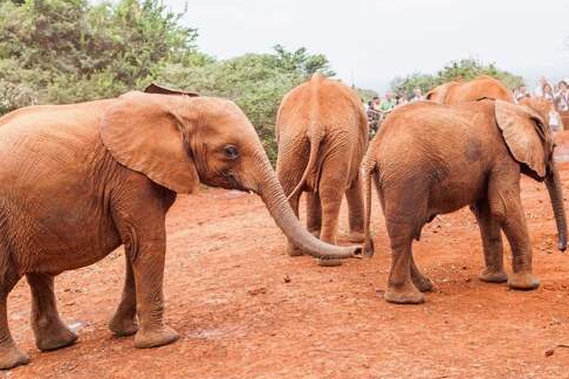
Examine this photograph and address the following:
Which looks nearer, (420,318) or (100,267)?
(420,318)

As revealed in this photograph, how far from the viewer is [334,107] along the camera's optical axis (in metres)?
9.80

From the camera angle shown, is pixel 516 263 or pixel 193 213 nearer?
pixel 516 263

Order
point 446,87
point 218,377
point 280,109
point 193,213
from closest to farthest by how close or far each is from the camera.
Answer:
point 218,377 → point 280,109 → point 446,87 → point 193,213

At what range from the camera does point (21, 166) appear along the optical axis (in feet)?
21.6

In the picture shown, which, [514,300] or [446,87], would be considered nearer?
[514,300]

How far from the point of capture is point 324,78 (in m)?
10.2

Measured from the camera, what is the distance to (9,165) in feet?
21.6

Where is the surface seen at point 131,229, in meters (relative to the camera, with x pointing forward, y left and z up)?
(6.77, 1.26, -0.33)

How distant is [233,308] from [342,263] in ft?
6.39

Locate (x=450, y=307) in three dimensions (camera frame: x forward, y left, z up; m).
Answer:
(7.55, -1.51, -1.08)

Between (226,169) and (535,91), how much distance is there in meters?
29.1

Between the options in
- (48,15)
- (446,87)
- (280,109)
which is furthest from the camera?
(48,15)

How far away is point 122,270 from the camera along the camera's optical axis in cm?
1107

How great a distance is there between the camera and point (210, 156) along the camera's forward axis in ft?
22.5

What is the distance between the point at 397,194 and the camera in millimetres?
7567

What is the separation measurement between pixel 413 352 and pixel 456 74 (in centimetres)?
2993

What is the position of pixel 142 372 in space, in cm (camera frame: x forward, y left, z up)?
(646, 112, -144)

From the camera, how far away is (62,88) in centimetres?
2356

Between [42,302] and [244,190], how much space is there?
2173 mm

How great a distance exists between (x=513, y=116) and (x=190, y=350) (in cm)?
379

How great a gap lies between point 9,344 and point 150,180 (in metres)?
1.94

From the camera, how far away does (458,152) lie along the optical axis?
767cm
